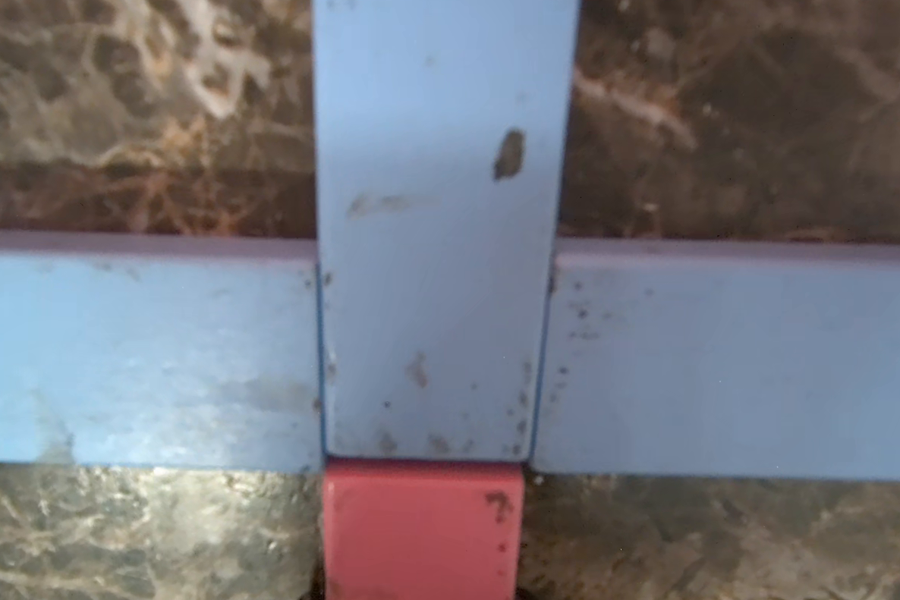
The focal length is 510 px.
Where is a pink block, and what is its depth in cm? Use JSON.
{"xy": [424, 523], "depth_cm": 7.3}
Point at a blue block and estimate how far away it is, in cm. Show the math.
Location: (419, 359)
Endpoints: (317, 177), (559, 183)
Apparent size = √((559 - 317)² + (183 - 177)²) = 242 px
Actual size ≈ 2.8 cm
Depth = focal length × actual size / apparent size = 510 × 2.8 / 242 = 5.9 cm
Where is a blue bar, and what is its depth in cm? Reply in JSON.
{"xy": [90, 350], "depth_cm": 6.6}
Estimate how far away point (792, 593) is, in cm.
9.3
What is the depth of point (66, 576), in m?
0.09
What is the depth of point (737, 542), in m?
0.09
